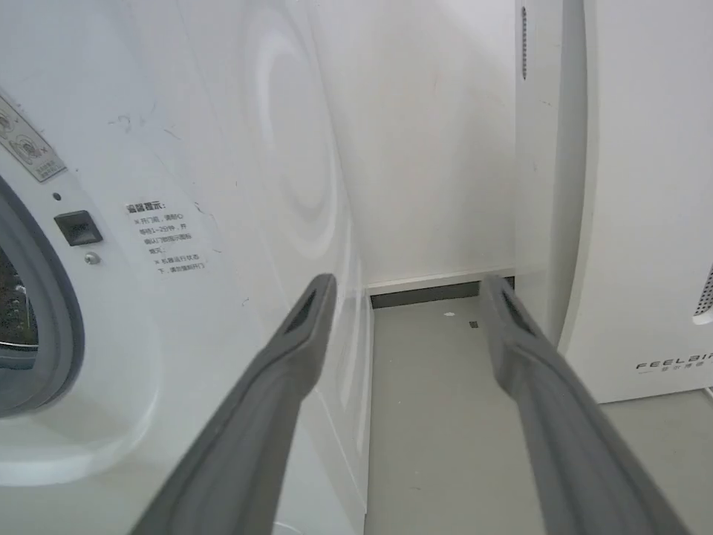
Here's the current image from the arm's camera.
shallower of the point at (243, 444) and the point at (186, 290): the point at (243, 444)
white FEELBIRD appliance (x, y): (671, 224)
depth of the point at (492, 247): 775 mm
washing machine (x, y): (225, 149)
